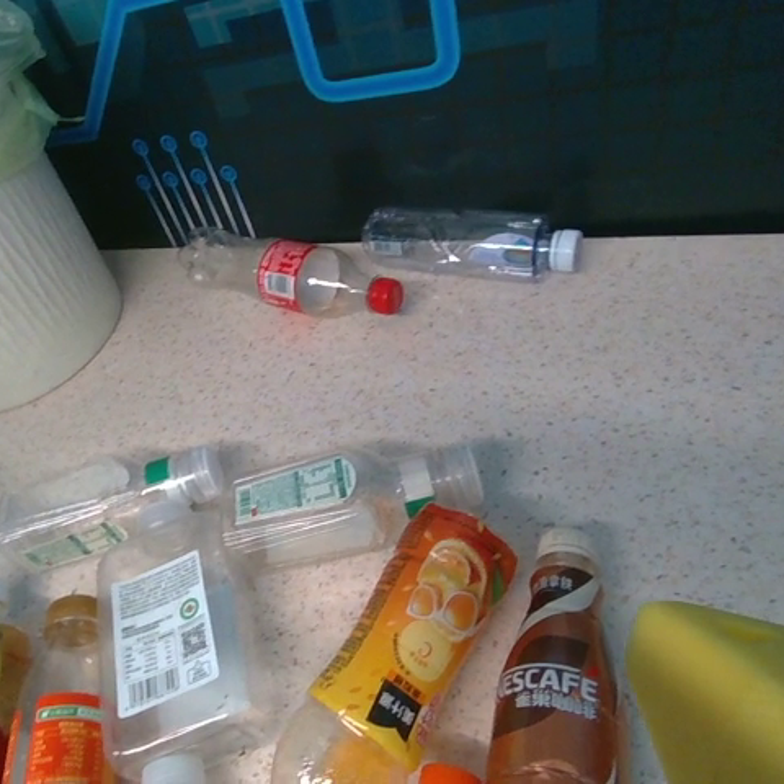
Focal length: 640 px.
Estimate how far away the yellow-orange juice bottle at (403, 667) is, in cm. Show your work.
Physical size ≈ 5.3 cm
Edges: (349, 635), (444, 692)
Size in pixels = √((444 - 349)² + (692 - 635)²) = 111 px
Distance = focal length · physical size / size in pixels = 640 · 5.3 / 111 = 30.6 cm
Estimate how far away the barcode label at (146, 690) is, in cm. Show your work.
Physical size ≈ 2.9 cm
Edges: (129, 697), (179, 680)
Size in pixels = √((179 - 129)² + (697 - 680)²) = 53 px
Distance = focal length · physical size / size in pixels = 640 · 2.9 / 53 = 35.0 cm
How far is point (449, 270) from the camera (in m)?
0.557
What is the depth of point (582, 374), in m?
0.456
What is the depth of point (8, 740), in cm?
35.9
